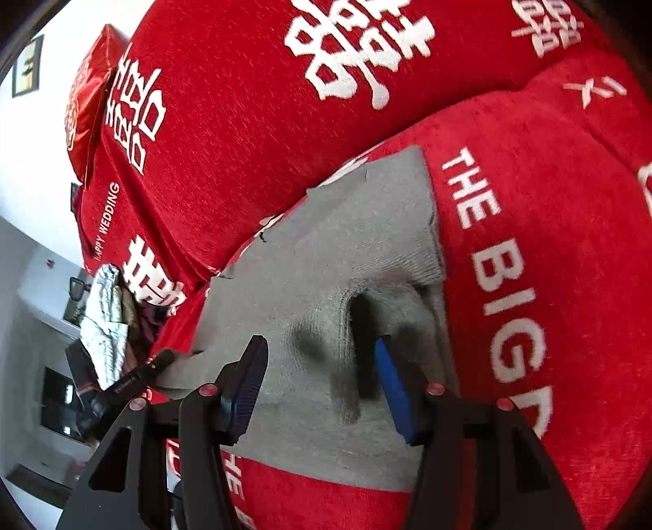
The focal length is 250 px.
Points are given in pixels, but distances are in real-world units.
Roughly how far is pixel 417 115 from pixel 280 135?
19.8 centimetres

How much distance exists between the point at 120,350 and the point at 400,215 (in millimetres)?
968

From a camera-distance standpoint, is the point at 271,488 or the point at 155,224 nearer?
the point at 271,488

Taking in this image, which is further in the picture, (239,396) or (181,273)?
(181,273)

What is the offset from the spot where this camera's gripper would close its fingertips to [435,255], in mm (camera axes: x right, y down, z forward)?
(68, -51, 11)

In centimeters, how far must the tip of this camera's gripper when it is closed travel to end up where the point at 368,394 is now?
4.8

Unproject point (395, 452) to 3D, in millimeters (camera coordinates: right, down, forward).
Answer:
(43, 98, 112)

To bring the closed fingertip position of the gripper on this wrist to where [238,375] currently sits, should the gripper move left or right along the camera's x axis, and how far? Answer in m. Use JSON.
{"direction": "left", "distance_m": 0.032}

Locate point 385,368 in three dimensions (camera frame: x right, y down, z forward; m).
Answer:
(0.028, 0.038, 0.100)

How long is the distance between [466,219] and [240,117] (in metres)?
0.330

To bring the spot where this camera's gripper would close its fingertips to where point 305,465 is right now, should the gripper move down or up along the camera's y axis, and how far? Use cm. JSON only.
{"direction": "down", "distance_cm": 10.0}

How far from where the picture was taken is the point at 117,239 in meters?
0.649

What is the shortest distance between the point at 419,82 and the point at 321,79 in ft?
0.418

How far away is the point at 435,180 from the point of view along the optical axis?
20.8 centimetres

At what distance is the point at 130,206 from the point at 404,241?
0.650 metres

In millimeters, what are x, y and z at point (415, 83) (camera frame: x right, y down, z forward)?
(122, -249, 232)

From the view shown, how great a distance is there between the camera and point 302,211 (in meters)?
0.363

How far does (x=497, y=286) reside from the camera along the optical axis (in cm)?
12.4

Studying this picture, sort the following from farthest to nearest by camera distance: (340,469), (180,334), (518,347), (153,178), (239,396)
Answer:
(180,334)
(153,178)
(340,469)
(518,347)
(239,396)

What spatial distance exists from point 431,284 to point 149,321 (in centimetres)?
94.2

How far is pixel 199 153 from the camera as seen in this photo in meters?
0.354

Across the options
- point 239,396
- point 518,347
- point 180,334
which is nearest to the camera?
point 239,396

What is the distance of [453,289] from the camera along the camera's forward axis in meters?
0.147

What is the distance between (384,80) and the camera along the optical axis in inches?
9.22

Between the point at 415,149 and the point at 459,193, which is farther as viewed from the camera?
the point at 415,149

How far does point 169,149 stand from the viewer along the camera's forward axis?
360 mm

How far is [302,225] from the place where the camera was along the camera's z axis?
33.6 cm
